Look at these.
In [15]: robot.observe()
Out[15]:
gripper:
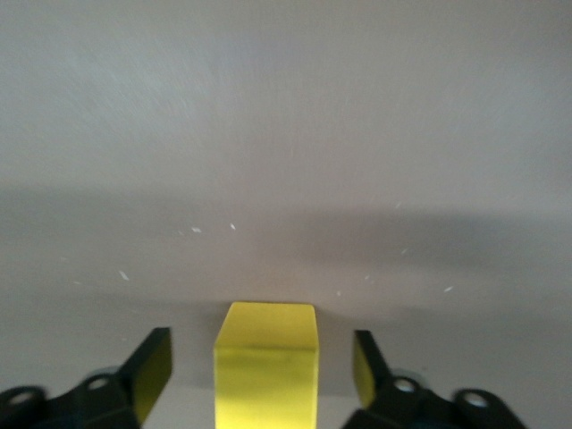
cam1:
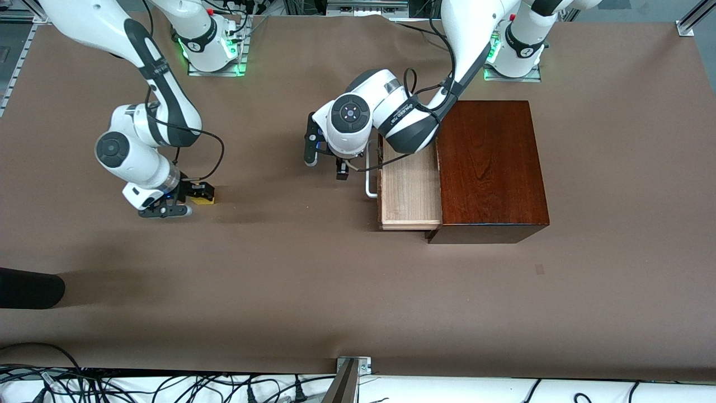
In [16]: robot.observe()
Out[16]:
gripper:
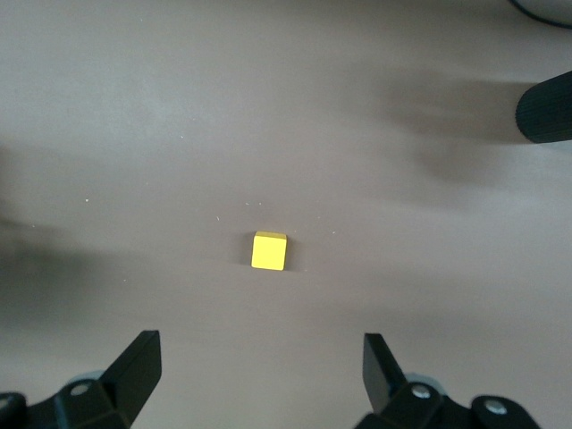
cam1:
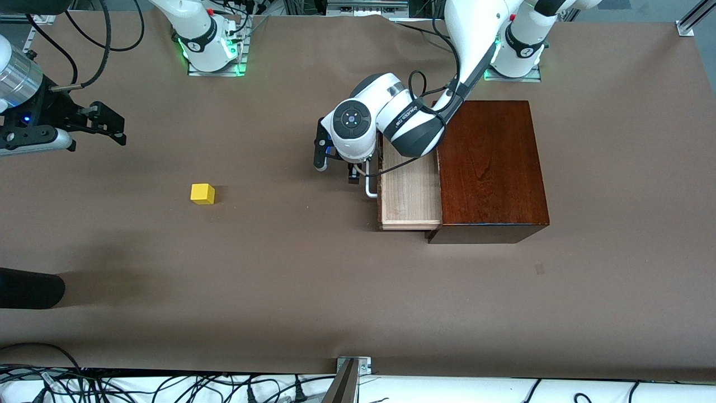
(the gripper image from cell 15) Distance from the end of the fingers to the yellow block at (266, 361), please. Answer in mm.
10
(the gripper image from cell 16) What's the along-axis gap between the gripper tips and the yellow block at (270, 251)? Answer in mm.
349
